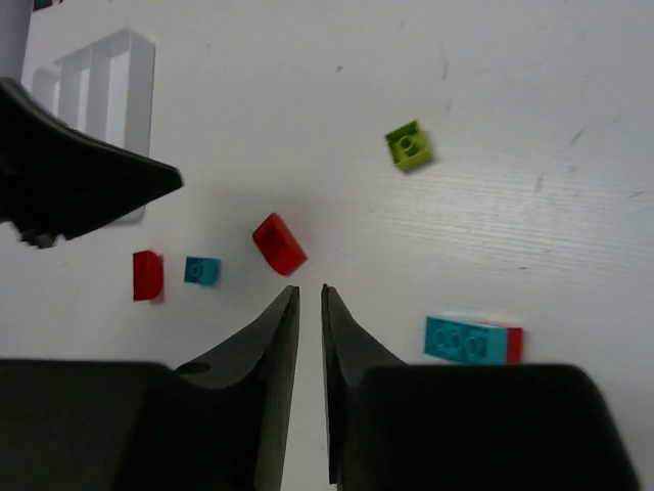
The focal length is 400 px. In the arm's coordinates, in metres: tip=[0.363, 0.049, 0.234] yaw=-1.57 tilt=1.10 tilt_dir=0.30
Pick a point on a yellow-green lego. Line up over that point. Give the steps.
Yellow-green lego: pixel (407, 142)
Where the gripper would land: (448, 301)
Error right in the picture: about -0.027 m
Error up in the picture: about 0.139 m
Picture right, in the arm's axes = (cos(yaw), sin(yaw)) = (cos(-1.57), sin(-1.57)) = (0.001, -1.000)
Picture up, in the arm's axes = (-sin(yaw), cos(yaw)) = (1.000, 0.001)
Move = error right * picture right + error up * picture up = -0.027 * (0.001, -1.000) + 0.139 * (1.000, 0.001) = (0.139, 0.027) m
Target = tip + move = (0.363, 0.049) + (0.139, 0.027) = (0.502, 0.076) m
Length of the move = sqrt(0.139^2 + 0.027^2) = 0.142 m
Lined up to begin with (within 0.02 m)? 0.142 >= 0.02, so no
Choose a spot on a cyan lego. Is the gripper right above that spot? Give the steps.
Cyan lego: pixel (202, 270)
Where the gripper would land: (448, 301)
Error right in the picture: about -0.269 m
Error up in the picture: about 0.033 m
Picture right, in the arm's axes = (cos(yaw), sin(yaw)) = (cos(-1.57), sin(-1.57)) = (0.001, -1.000)
Picture up, in the arm's axes = (-sin(yaw), cos(yaw)) = (1.000, 0.001)
Move = error right * picture right + error up * picture up = -0.269 * (0.001, -1.000) + 0.033 * (1.000, 0.001) = (0.033, 0.269) m
Target = tip + move = (0.363, 0.049) + (0.033, 0.269) = (0.396, 0.318) m
Length of the move = sqrt(0.033^2 + 0.269^2) = 0.271 m
Lined up (within 0.02 m)? 0.271 >= 0.02, so no
